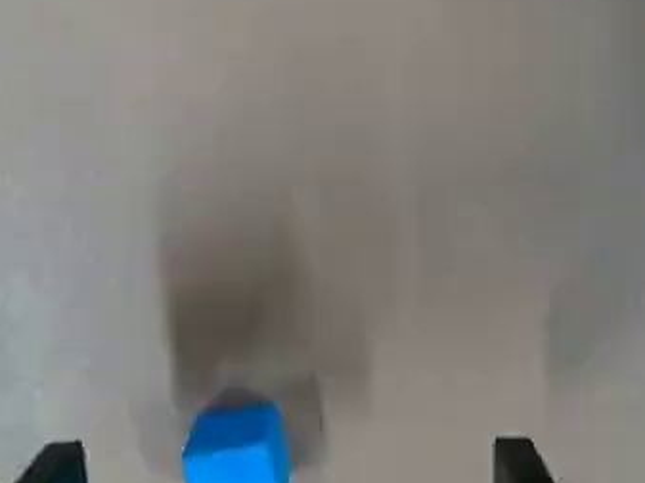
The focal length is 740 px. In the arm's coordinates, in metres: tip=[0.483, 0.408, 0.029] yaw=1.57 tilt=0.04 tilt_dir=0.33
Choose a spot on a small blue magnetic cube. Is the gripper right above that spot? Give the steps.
Small blue magnetic cube: at (234, 459)
Where the gripper would land: (301, 400)
Error right in the picture ≈ -0.013 m
Error up in the picture ≈ -0.003 m
Picture right, in the arm's axes = (cos(yaw), sin(yaw)) = (cos(1.57), sin(1.57)) = (0.001, 1.000)
Picture up, in the arm's axes = (-sin(yaw), cos(yaw)) = (-1.000, 0.001)
Move = error right · picture right + error up · picture up = -0.013 · (0.001, 1.000) + (-0.003) · (-1.000, 0.001) = (0.003, -0.013) m
Target = tip + move = (0.483, 0.408) + (0.003, -0.013) = (0.486, 0.395) m
Length of the move = √(0.003² + (-0.013)²) = 0.013 m
Lined up (within 0.02 m)? 0.013 < 0.02, so yes
